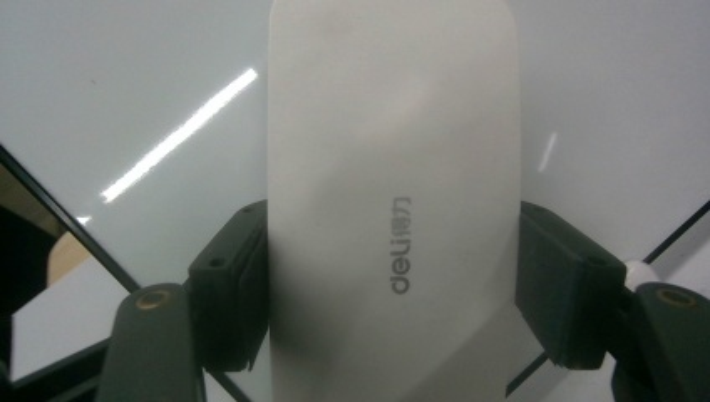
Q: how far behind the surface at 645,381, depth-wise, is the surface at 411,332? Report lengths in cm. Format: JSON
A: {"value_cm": 2.8}
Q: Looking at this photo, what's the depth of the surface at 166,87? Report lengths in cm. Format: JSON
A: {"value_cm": 10.2}
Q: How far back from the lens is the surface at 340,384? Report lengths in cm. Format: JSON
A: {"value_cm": 8.8}
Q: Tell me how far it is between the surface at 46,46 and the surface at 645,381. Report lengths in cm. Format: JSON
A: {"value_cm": 15.2}
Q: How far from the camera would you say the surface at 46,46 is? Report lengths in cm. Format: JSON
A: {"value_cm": 9.6}
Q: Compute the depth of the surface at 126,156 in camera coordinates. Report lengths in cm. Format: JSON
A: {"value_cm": 10.1}
